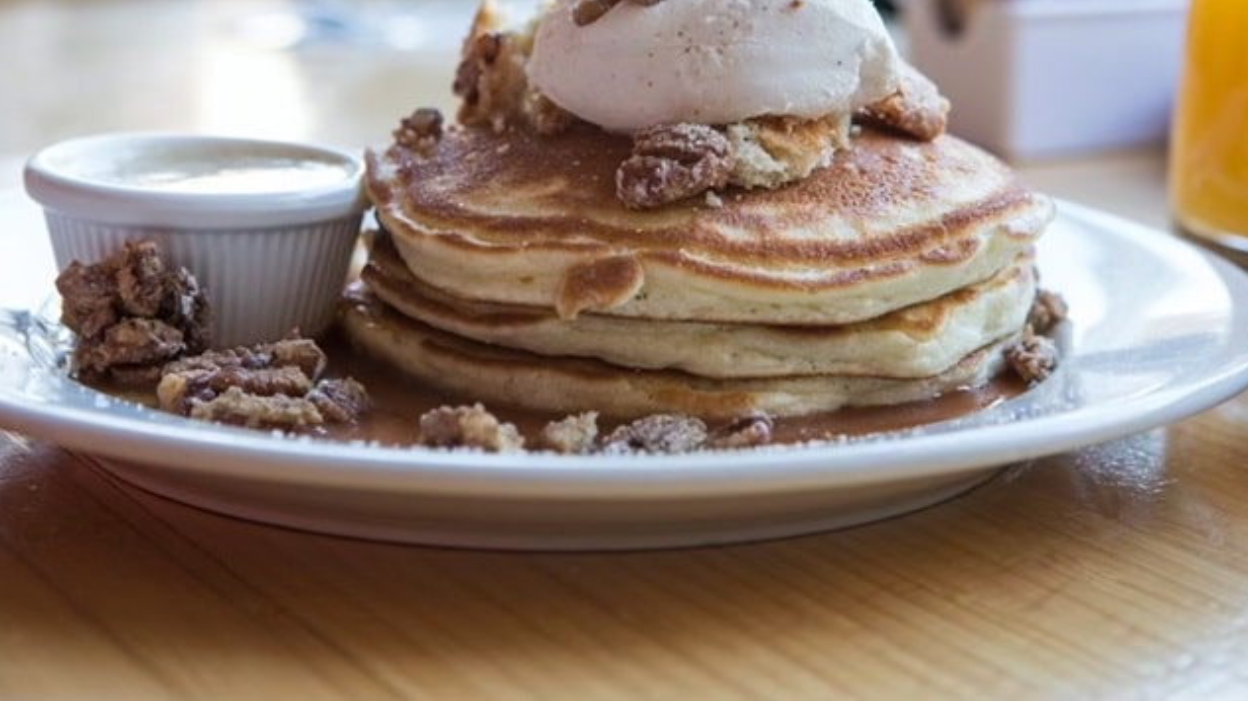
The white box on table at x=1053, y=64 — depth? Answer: 87.7 centimeters, roughly.
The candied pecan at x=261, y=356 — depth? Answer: 54.9 centimeters, roughly.
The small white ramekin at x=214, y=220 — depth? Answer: 58.4 centimeters, roughly.
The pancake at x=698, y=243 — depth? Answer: 53.0 centimeters, roughly.
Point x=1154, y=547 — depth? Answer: 50.7 centimeters, roughly.
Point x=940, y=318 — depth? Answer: 54.4 centimeters, roughly.
